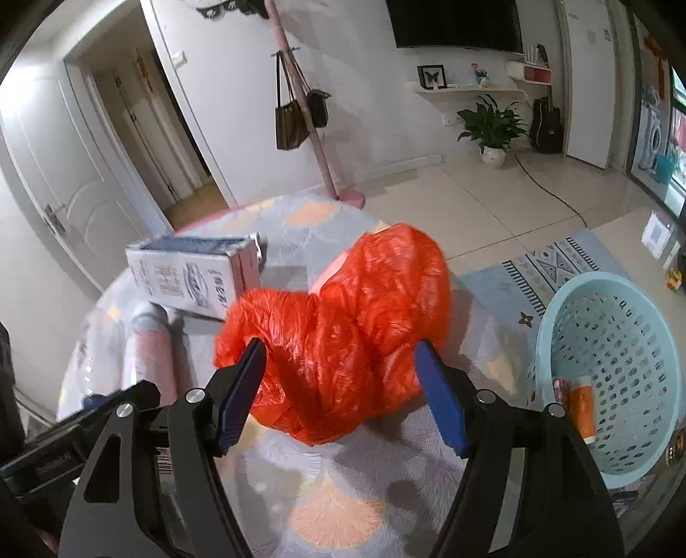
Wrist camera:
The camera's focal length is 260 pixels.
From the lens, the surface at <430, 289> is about 13 centimetres away.
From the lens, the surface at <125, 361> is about 15 centimetres away.
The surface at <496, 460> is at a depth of 5 centimetres.
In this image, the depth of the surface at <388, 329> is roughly 12 centimetres.
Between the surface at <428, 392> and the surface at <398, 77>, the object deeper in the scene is the surface at <398, 77>.
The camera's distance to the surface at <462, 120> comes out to 149 centimetres.
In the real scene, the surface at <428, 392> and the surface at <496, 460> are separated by 4 centimetres, point to point.
